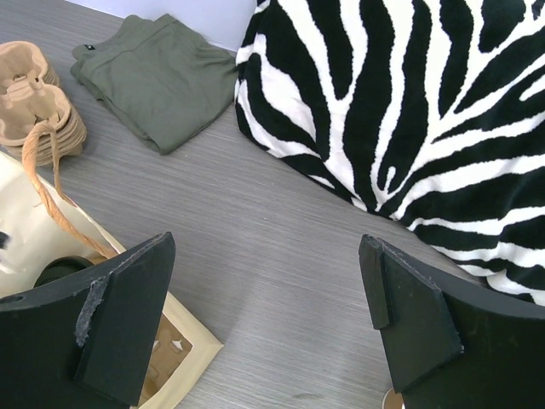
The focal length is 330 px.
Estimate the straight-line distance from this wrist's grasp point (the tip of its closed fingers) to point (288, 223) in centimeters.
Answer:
38.5

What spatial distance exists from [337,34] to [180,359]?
45.9 centimetres

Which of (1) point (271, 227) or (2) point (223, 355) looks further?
(1) point (271, 227)

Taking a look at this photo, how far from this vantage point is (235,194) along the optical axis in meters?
0.545

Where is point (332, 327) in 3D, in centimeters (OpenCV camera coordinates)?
(8.4, 17.6, 47.3)

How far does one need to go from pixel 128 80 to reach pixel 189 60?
11.8 centimetres

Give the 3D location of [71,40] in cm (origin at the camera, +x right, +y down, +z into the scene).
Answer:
(-39.7, -32.2, 64.8)

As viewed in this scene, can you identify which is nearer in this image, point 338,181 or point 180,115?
point 338,181

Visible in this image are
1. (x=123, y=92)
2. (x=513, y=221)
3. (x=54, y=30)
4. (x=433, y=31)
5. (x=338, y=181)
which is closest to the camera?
(x=433, y=31)

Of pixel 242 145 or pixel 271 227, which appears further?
pixel 242 145

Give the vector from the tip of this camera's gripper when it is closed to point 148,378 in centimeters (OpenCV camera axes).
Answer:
(-14.9, 19.3, 25.1)

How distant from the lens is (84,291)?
8.3 cm

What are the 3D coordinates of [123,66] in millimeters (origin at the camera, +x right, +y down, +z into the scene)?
(-266, -245, 587)

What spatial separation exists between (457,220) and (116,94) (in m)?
0.571

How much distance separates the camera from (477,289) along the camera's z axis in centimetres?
8.8

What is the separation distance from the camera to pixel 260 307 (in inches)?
18.73

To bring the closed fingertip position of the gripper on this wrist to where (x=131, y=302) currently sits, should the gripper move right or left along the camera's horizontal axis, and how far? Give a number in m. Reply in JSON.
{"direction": "left", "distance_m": 0.043}

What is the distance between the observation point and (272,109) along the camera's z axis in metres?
0.508

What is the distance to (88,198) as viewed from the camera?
0.518 m

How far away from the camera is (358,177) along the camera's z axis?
492mm

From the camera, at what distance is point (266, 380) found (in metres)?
0.438

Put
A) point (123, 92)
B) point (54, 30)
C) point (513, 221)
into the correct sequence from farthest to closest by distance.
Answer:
point (54, 30)
point (123, 92)
point (513, 221)

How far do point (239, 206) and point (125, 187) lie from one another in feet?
0.607

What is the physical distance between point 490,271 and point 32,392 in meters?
0.542

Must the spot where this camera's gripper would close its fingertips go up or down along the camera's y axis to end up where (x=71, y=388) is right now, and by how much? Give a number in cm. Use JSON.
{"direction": "down", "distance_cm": 2.6}

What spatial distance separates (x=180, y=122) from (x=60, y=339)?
534 mm

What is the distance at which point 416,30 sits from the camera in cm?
37.7
